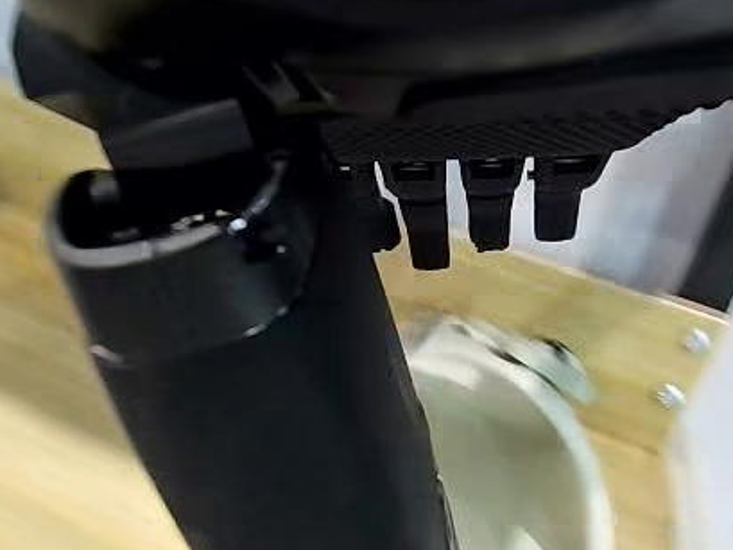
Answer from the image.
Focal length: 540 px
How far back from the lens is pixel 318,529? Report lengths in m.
approximately 0.075 metres
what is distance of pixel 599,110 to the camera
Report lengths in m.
approximately 0.058 metres
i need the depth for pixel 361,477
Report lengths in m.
approximately 0.072 metres
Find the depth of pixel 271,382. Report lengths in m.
approximately 0.063 metres
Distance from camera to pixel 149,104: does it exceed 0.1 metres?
no
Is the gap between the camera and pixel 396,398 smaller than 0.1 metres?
yes
